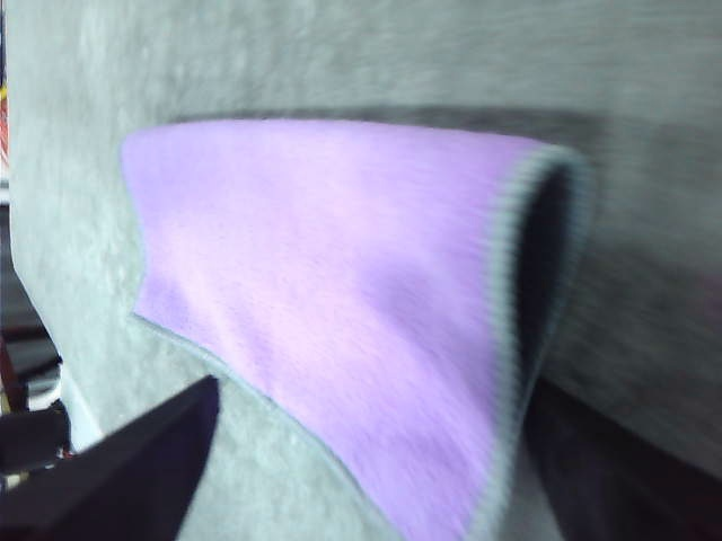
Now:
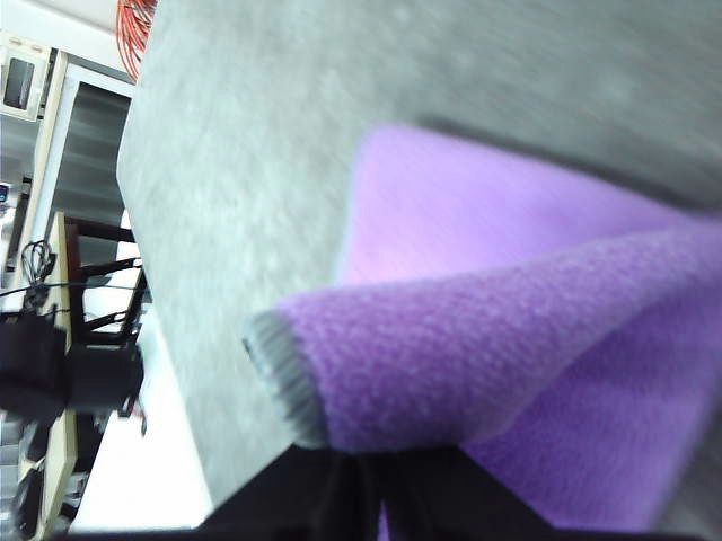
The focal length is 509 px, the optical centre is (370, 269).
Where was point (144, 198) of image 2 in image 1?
[37, 274]
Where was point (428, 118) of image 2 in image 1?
[172, 119]
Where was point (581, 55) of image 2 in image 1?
[223, 47]
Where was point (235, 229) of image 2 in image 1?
[96, 262]
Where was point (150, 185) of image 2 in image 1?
[37, 261]
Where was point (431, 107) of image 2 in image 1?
[172, 111]
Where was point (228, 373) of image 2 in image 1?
[117, 378]
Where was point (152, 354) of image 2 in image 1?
[70, 402]
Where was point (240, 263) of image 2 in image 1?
[105, 286]
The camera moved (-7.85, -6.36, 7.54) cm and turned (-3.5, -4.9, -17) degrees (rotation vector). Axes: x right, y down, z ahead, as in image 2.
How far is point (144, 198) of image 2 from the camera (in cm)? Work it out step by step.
Match in image 1: (37, 274)
Lens distortion: small
Corrected for the turn = (37, 274) rotated by (3.5, 4.9, 17) degrees = (110, 157)
Shift in y = 157 - 198 = -41 px
Pixels from centre = 157 - 269 = -112 px
Depth = (focal length * move down - pixels from centre * move ahead) / shift = (509 * (-6.36) - (-112) * 7.54) / (-41) = (-3237.24 - (-844.48)) / (-41) = -2392.76 / (-41) = 58.4 cm
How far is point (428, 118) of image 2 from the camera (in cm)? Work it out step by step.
Match in image 1: (172, 119)
Lens distortion: small
Corrected for the turn = (172, 119) rotated by (3.5, 4.9, 17) degrees = (272, 44)
Shift in x = 272 - 428 = -156 px
Pixels from centre = 272 - 370 = -98 px
Depth = (focal length * move right - pixels from centre * move ahead) / shift = (509 * (-7.85) - (-98) * 7.54) / (-156) = (-3995.65 - (-738.92)) / (-156) = -3256.73 / (-156) = 20.9 cm
